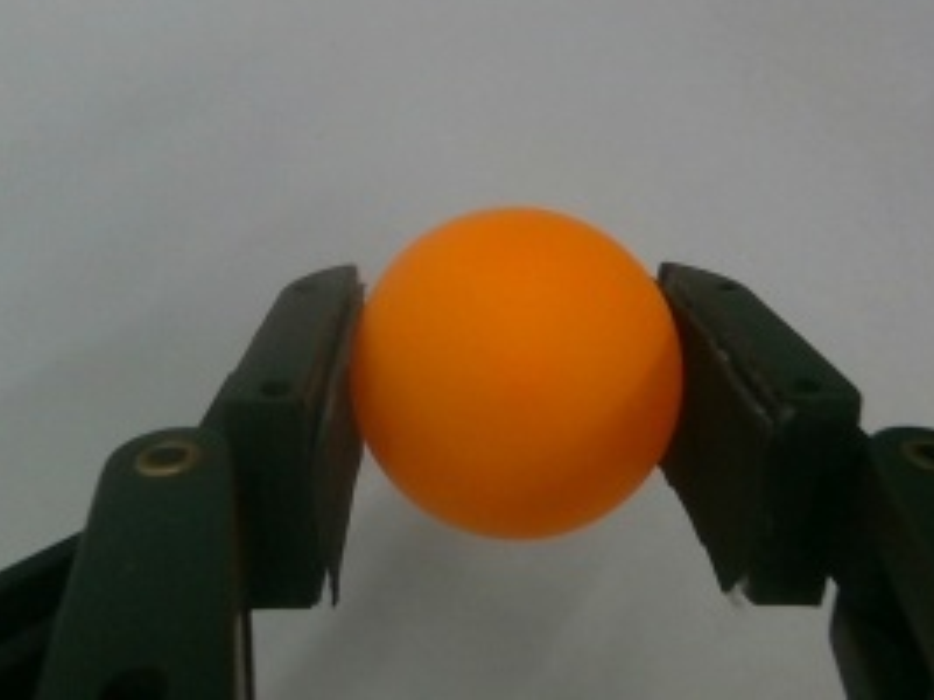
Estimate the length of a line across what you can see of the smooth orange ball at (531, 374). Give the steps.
True size: about 3.5 cm
Edge pixels: (351, 374), (680, 374)
Size in pixels = 680 - 351 = 329 px
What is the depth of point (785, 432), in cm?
6.7
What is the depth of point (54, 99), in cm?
17.7
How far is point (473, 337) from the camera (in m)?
0.070
